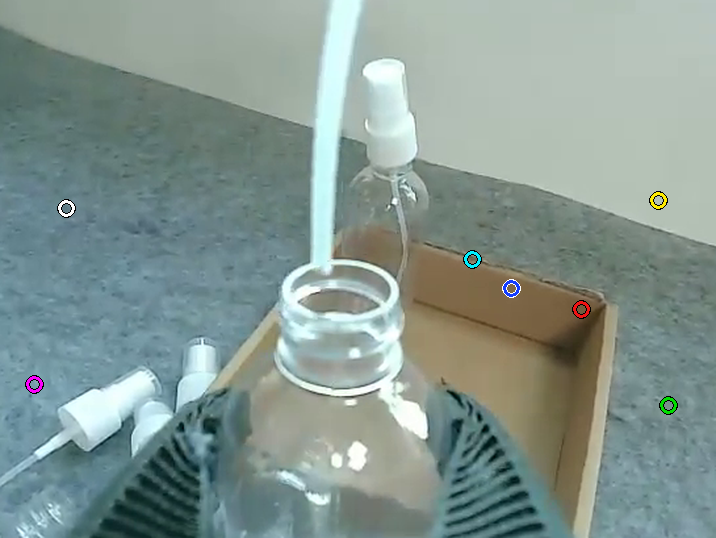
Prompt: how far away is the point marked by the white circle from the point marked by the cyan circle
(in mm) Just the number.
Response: 275

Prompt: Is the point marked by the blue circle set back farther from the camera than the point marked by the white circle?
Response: no

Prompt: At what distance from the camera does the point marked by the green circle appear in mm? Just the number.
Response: 310

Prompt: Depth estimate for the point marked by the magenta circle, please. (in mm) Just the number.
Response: 286

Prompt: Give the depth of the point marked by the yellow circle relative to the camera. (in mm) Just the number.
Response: 440

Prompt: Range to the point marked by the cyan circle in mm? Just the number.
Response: 329

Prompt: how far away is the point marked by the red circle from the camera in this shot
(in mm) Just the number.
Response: 314

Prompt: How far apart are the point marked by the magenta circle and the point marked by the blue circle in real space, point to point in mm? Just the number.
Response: 248

